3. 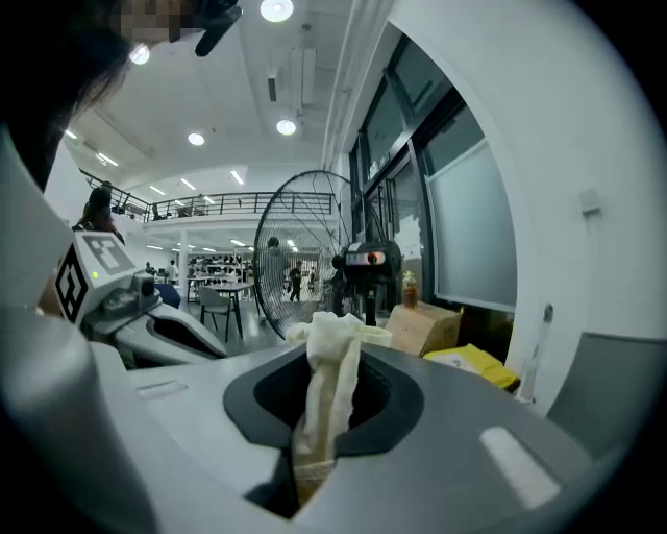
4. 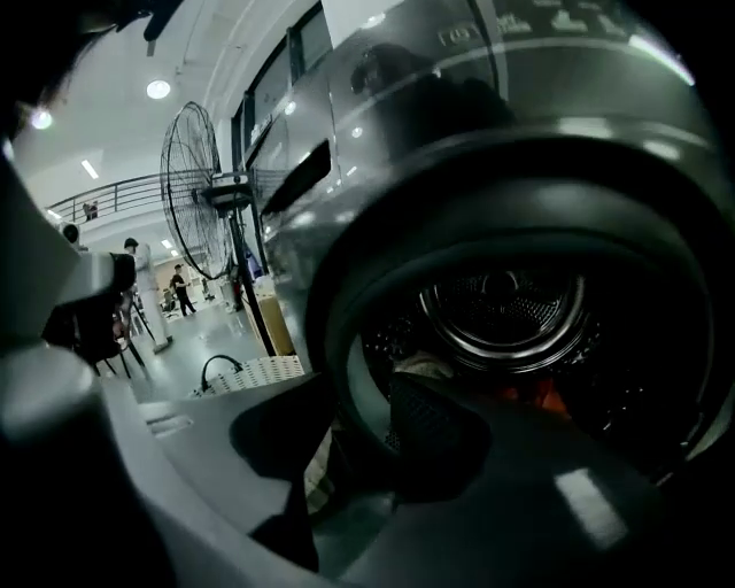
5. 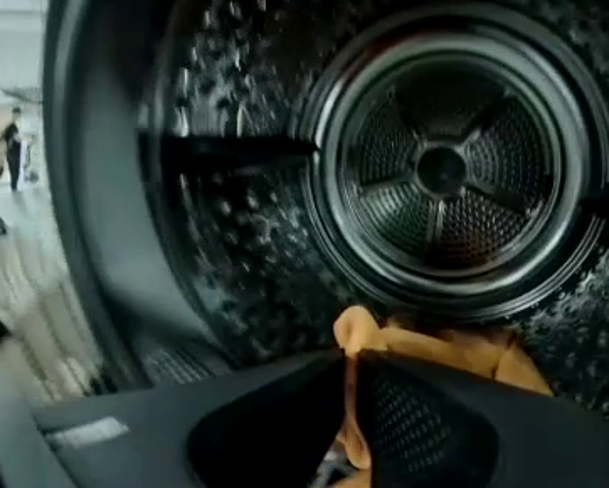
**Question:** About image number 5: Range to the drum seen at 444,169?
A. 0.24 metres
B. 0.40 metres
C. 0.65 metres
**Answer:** B

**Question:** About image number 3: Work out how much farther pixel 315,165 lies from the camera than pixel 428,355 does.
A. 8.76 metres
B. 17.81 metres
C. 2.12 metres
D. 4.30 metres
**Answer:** D

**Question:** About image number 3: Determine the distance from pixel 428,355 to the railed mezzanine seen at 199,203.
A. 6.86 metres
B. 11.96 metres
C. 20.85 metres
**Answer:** A

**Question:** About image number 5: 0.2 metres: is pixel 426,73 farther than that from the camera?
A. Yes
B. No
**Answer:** A

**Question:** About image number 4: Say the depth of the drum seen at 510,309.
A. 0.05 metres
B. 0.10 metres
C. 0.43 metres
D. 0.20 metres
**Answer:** C

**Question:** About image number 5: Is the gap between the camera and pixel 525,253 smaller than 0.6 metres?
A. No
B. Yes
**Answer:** B

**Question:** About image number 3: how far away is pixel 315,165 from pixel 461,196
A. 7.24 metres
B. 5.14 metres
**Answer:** B

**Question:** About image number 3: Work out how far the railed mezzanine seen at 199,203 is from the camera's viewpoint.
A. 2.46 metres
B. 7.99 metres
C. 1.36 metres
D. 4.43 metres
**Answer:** D

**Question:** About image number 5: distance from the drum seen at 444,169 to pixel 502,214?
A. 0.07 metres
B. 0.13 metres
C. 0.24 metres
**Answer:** B

